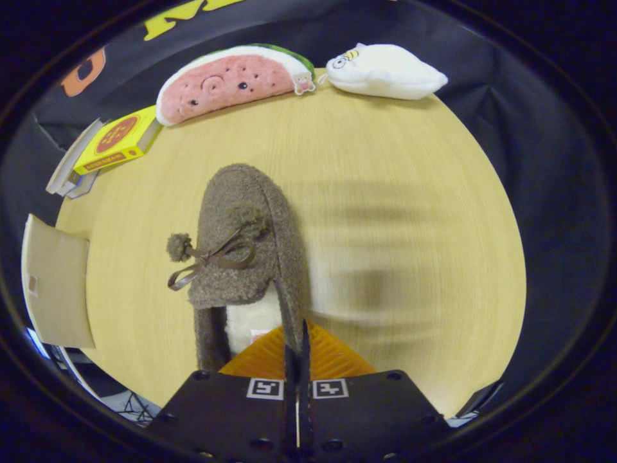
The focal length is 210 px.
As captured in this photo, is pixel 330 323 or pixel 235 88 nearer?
pixel 330 323

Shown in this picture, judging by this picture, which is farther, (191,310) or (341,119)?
(341,119)

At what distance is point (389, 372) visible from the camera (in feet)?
0.21

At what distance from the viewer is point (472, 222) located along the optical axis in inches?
7.43

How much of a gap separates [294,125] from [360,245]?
216 mm

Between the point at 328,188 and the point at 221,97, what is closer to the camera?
the point at 328,188

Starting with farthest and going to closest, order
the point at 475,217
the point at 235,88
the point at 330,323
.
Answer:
1. the point at 235,88
2. the point at 475,217
3. the point at 330,323

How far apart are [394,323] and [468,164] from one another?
0.26 m

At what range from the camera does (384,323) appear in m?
0.16

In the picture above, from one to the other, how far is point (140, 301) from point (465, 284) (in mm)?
383

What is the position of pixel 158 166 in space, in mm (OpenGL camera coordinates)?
(-256, 131, -268)

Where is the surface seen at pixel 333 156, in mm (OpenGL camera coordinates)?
(30, 103, -234)

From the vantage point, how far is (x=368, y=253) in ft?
0.62

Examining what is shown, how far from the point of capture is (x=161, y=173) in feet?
0.85

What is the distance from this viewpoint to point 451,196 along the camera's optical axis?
0.664 feet

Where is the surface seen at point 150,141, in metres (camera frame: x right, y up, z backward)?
(-0.329, 0.219, -0.294)

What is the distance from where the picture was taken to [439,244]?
0.18 metres

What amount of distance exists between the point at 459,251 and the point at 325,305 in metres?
0.16

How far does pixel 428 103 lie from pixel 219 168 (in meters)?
0.40

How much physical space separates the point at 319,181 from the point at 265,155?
86mm

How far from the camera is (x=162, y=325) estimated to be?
16.9 centimetres

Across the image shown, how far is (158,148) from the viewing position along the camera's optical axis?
29.1 centimetres

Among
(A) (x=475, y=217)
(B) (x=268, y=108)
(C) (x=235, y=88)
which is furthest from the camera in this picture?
(B) (x=268, y=108)
